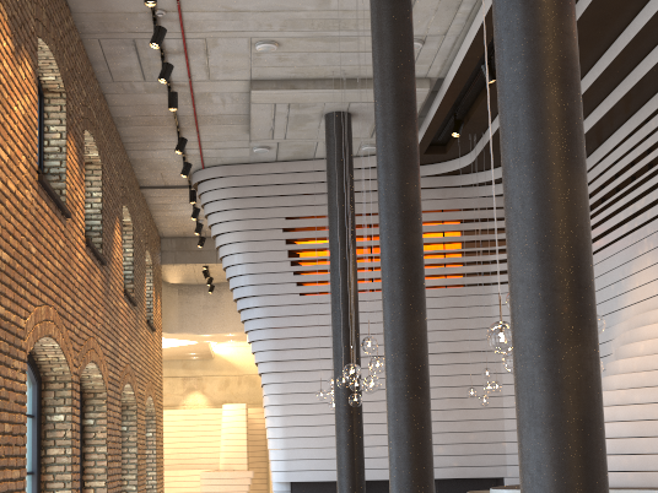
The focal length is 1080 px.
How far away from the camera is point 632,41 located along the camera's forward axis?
1166cm

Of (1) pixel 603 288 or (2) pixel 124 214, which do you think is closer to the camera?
(1) pixel 603 288

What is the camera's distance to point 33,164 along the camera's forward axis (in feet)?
30.7

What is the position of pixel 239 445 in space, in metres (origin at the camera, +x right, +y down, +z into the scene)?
(-2.67, 5.99, 32.21)

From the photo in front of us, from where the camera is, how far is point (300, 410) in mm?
17602

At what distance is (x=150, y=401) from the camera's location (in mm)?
20918

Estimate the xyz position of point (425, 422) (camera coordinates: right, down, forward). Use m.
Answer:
(0.80, 1.46, 8.96)

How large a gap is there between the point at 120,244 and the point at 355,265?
3.68 meters

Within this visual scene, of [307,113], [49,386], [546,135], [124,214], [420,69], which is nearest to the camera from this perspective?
[546,135]

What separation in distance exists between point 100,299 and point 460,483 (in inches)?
279

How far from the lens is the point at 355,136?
16.2 metres

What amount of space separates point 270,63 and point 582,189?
9.03 m

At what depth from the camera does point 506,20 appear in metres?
4.98

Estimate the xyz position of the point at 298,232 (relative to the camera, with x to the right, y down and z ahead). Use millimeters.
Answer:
(-498, -228, 17836)

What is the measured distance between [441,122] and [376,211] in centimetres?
274

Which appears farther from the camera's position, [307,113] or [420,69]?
[307,113]

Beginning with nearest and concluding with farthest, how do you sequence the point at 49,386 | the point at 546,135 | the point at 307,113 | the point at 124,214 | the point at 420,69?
the point at 546,135 < the point at 49,386 < the point at 420,69 < the point at 307,113 < the point at 124,214

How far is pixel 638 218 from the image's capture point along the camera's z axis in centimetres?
1313

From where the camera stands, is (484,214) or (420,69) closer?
(420,69)

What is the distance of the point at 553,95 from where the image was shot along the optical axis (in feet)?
15.9

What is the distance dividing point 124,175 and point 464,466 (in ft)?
23.6

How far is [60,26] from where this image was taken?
11028 millimetres

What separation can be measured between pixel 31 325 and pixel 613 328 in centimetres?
790
